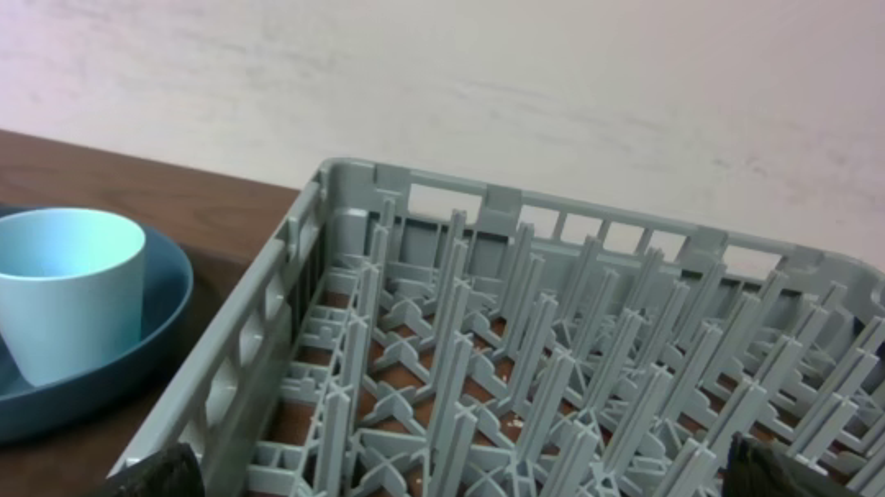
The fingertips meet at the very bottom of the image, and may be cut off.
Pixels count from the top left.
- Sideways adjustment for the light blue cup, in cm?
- left 22.0cm
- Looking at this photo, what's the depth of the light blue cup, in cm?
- approximately 29.0cm
